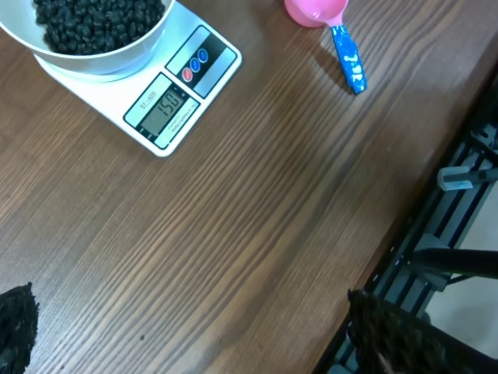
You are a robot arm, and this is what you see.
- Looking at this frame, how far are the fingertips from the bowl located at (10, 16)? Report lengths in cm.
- 31.4 centimetres.
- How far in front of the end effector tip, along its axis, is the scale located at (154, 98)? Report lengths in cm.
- 28.9 centimetres.
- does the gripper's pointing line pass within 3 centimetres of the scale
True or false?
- False.
